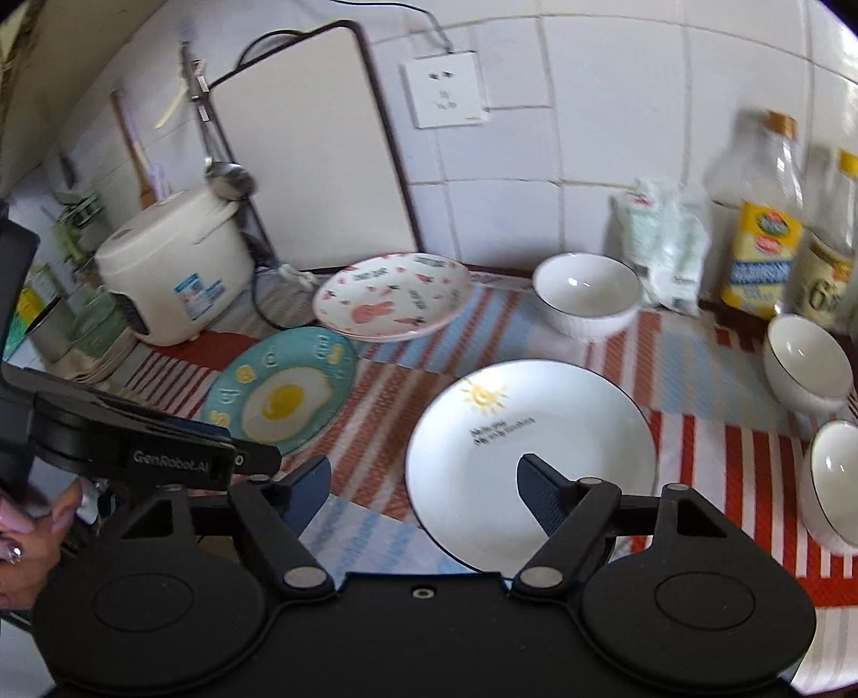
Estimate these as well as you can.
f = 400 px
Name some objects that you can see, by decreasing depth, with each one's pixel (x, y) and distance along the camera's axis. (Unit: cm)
1. wooden spatula: [147, 194]; 67.5 cm
2. metal ladle: [229, 181]; 51.5 cm
3. white plate with pink pattern: [393, 297]; 51.3 cm
4. white rice cooker: [174, 267]; 50.3 cm
5. white plate with sun: [281, 392]; 44.6 cm
6. white cutting board: [304, 118]; 43.8 cm
7. white bowl: [583, 296]; 41.4 cm
8. white wall socket: [445, 90]; 37.2 cm
9. white plastic packet: [665, 240]; 36.5 cm
10. white plate with sun: [464, 453]; 33.6 cm

